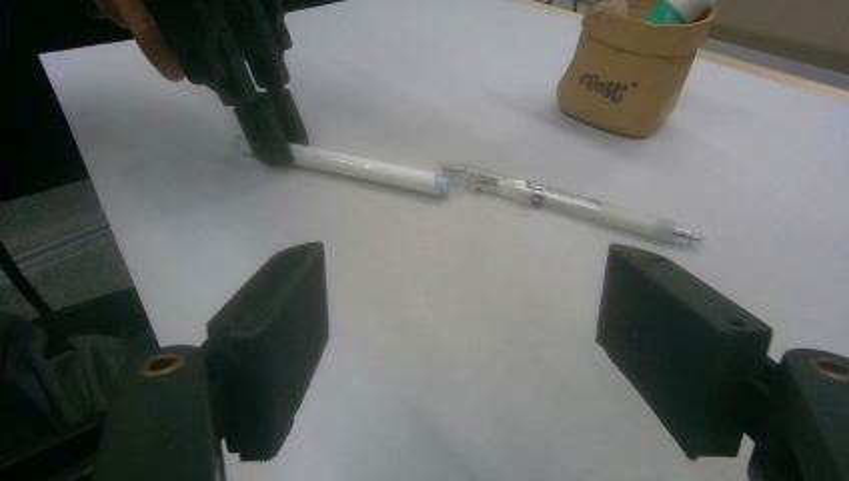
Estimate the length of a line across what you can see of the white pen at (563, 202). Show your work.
Real size ≈ 14.7 cm
Endpoints: (442, 169), (699, 240)
Size in the image = √((699 - 442)² + (240 - 169)²) = 267 px
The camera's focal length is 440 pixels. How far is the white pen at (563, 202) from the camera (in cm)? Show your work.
Depth = focal length × real size / size in the image = 440 × 14.7 / 267 = 24.2 cm
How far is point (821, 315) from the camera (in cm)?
19.8
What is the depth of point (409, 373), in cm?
17.5
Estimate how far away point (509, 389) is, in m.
0.17
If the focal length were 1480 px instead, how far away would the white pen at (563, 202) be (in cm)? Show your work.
Depth = focal length × real size / size in the image = 1480 × 14.7 / 267 = 81.5 cm
